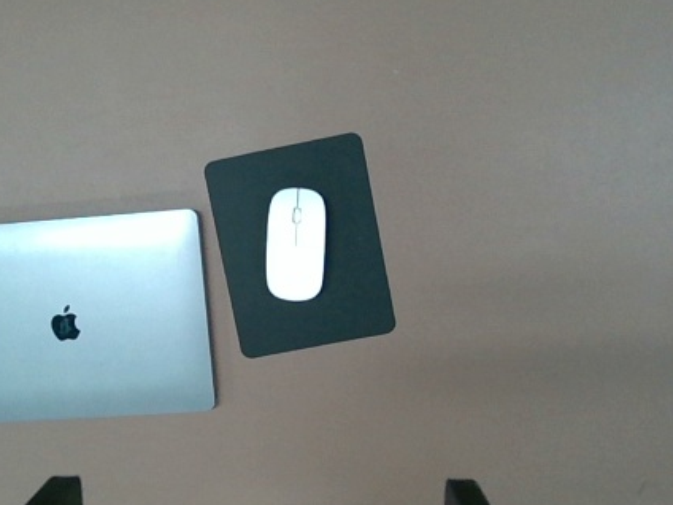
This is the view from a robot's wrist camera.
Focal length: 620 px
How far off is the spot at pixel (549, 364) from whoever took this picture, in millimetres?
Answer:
Close to 648 millimetres.
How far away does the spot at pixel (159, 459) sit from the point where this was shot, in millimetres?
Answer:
Roughly 647 millimetres.
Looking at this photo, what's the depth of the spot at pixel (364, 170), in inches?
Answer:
24.9 inches from the camera.
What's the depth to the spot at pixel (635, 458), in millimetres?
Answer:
I'd estimate 656 millimetres.
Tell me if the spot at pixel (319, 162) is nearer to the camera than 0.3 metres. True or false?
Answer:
false
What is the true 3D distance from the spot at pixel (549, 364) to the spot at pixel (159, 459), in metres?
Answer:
Roughly 0.427 metres in a straight line.
